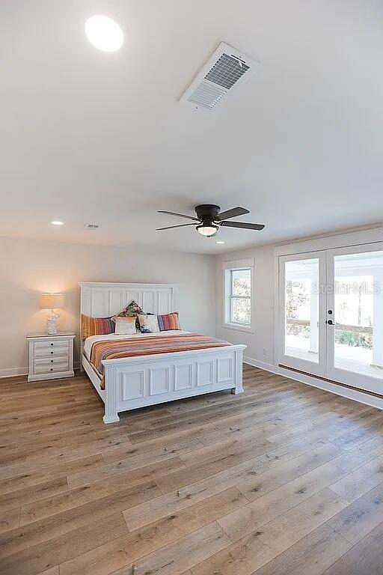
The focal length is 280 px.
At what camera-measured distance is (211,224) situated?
310 centimetres

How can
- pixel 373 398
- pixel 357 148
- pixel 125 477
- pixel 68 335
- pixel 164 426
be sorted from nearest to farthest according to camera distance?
pixel 357 148
pixel 125 477
pixel 164 426
pixel 373 398
pixel 68 335

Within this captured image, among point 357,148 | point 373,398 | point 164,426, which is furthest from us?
point 373,398

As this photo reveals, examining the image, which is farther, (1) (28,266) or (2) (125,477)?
(1) (28,266)

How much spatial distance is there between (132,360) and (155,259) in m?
3.27

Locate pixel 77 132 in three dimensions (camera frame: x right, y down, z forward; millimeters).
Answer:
(-702, -951, 1730)

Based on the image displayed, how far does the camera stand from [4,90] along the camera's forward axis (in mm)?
1384

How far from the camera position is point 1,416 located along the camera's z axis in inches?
132

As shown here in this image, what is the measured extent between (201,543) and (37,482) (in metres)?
1.38

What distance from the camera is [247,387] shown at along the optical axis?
447cm

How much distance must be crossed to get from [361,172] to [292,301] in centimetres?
303

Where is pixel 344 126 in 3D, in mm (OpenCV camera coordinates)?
(905, -949, 1663)

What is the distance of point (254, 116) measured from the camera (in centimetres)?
156

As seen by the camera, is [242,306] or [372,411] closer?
[372,411]

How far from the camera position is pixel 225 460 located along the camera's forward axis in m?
2.54

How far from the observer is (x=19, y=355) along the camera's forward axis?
5.06m

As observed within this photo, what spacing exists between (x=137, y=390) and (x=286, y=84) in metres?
3.30

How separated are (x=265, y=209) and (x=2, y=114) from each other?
255 centimetres

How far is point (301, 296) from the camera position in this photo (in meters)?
4.87

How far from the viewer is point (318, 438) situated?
292cm

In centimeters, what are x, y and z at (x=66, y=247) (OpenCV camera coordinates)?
(-241, -77, 543)

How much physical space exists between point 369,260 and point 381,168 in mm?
2061
